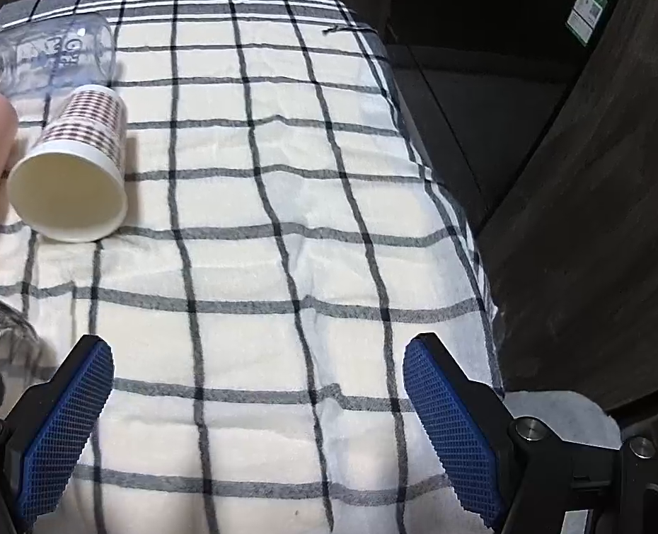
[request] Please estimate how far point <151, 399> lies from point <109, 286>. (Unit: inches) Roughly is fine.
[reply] 3
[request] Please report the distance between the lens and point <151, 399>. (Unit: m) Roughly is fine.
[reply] 0.21
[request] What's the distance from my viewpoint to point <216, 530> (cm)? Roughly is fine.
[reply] 18
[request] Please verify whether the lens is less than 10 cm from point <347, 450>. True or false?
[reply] false
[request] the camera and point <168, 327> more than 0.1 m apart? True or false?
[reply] true
